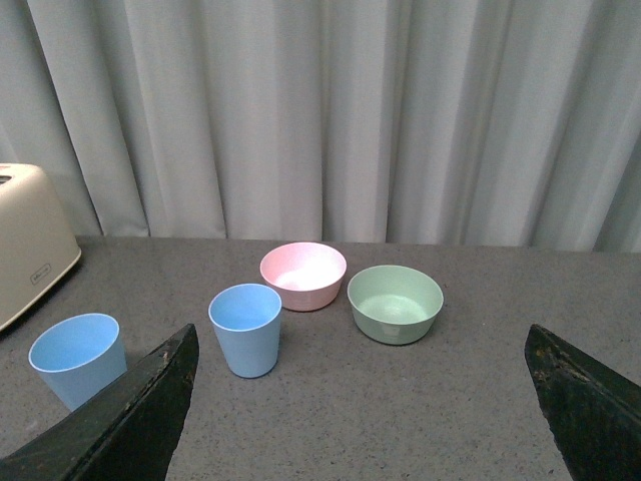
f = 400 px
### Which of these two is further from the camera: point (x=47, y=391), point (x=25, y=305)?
point (x=25, y=305)

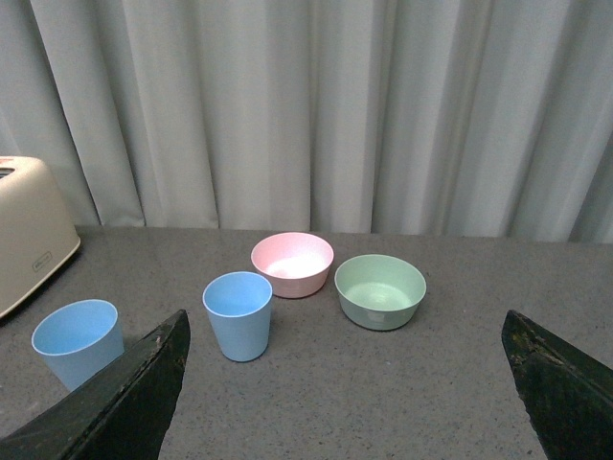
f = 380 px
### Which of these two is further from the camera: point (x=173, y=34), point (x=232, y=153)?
point (x=232, y=153)

